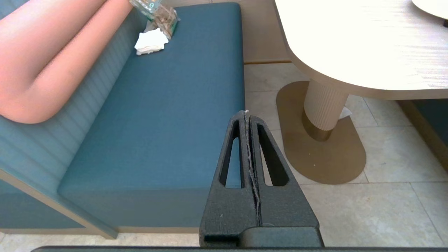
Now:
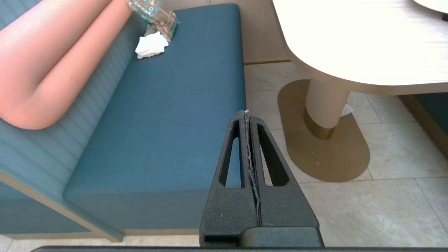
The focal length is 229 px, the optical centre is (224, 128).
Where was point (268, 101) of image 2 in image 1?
[267, 102]
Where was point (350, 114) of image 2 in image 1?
[348, 117]
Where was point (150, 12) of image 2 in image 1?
[151, 8]
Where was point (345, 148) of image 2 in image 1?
[342, 151]
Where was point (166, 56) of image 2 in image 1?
[165, 53]
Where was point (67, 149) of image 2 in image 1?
[62, 144]
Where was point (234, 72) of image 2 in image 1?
[233, 71]
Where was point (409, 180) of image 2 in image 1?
[404, 184]
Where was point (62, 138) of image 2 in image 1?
[58, 132]
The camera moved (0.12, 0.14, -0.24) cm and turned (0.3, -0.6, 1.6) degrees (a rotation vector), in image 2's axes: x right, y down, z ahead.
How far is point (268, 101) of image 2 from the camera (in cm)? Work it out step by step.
Same point in image 1: (267, 102)
Lens distortion: small
Without the rotation = (267, 102) rotated by (-0.3, 0.6, -1.6) degrees = (269, 102)
Disparity in x = 269 - 268 = 1 px, too small to triangulate
Estimated depth: about 140.2 cm
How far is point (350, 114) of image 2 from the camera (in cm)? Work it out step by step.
Same point in image 1: (348, 117)
Lens distortion: small
Without the rotation = (348, 117) rotated by (-0.3, 0.6, -1.6) degrees = (351, 115)
Disparity in x = 351 - 350 = 1 px, too small to triangulate
Estimated depth: about 126.6 cm
